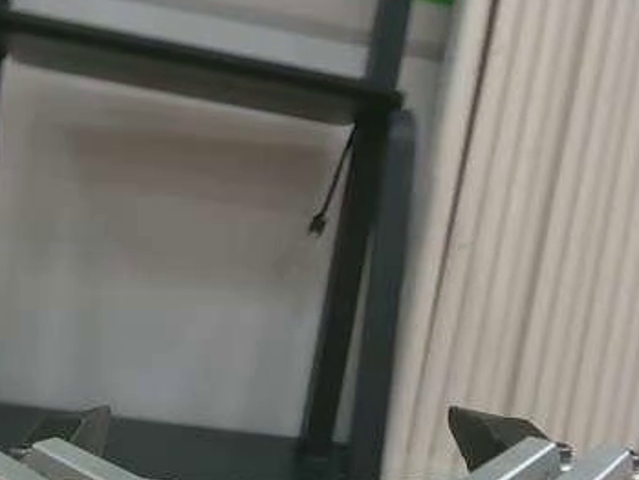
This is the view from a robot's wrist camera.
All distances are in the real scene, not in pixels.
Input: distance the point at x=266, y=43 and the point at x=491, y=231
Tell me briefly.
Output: Approximately 0.431m.
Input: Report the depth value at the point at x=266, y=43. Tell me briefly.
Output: About 1.085m from the camera.
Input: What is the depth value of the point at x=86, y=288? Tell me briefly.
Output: Estimated at 1.057m.
